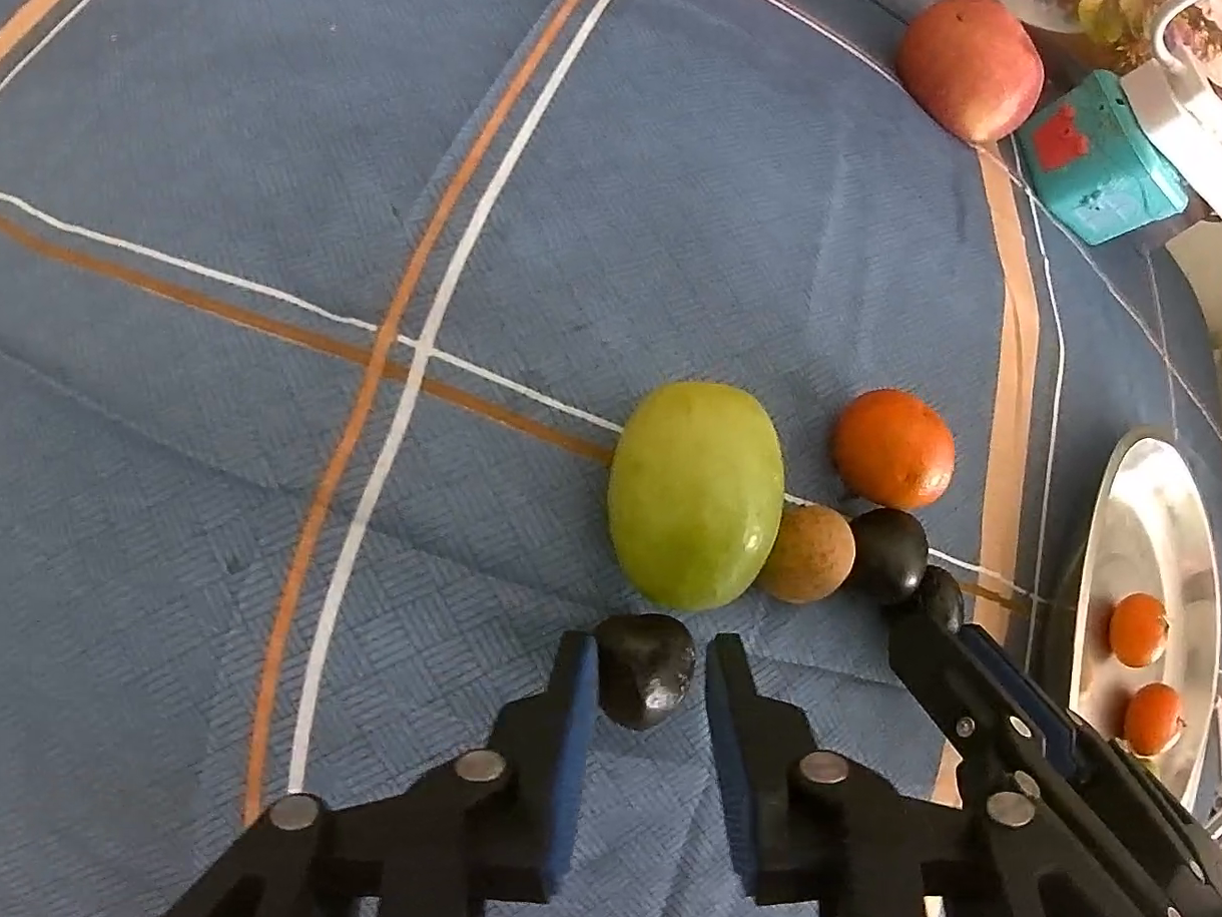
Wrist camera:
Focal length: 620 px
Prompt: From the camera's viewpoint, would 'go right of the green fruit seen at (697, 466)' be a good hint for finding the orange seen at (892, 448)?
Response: yes

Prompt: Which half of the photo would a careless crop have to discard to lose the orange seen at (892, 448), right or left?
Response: right

